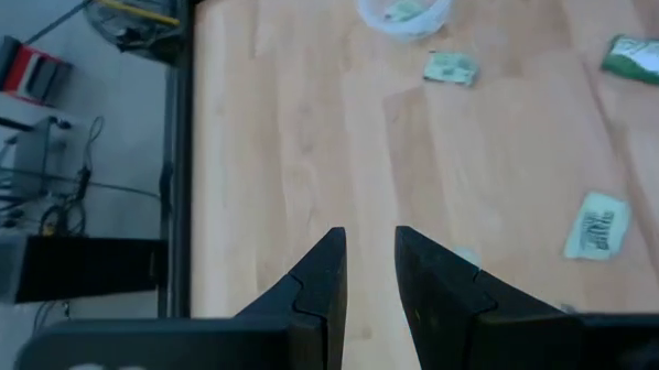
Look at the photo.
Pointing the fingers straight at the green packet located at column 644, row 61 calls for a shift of 24.1 cm right and 4.5 cm up.
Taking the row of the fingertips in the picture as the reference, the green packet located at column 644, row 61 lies above it.
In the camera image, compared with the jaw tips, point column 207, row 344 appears lower.
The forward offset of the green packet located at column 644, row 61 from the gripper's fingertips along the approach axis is 20.6 cm.
